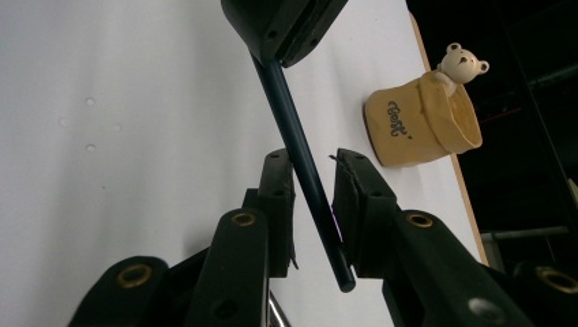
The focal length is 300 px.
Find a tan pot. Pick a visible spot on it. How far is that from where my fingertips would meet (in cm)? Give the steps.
Where the fingertips would meet: pixel (312, 180), depth ≈ 11.2 cm
Tan pot: pixel (421, 126), depth ≈ 24.6 cm
Ahead = object depth − fingertip depth = 24.6 − 11.2 = 13.4 cm
Right of the fingertips ≈ 10.2 cm
Down from the fingertips ≈ -3.8 cm
Distance = √(ahead² + right² + down²) = √(13.4² + 10.2² + (-3.8)²) = 17.3 cm
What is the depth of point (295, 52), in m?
0.09
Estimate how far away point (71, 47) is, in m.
0.13
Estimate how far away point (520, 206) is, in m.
1.52
